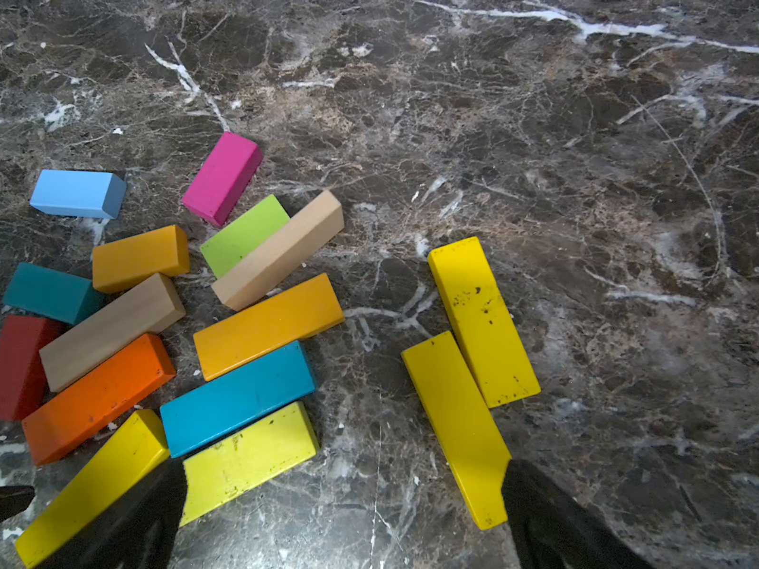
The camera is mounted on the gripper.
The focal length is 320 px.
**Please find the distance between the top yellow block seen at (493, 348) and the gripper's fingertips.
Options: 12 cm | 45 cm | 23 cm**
12 cm

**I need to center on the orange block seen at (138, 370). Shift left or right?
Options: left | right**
left

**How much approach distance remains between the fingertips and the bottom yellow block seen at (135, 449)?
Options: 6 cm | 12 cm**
6 cm

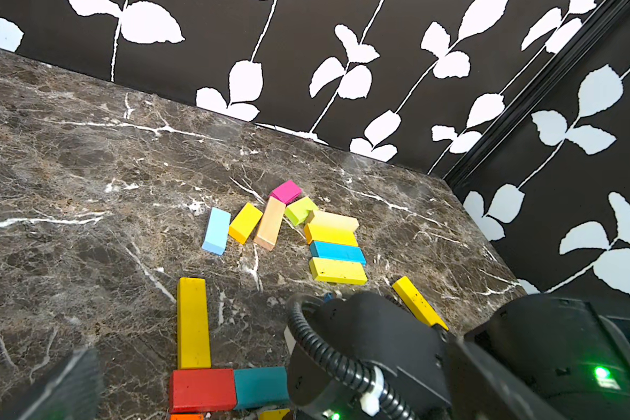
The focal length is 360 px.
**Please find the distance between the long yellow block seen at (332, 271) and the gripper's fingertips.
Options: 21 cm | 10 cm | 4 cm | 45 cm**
45 cm

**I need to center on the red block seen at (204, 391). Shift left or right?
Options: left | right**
left

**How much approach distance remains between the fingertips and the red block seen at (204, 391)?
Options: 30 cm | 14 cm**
14 cm

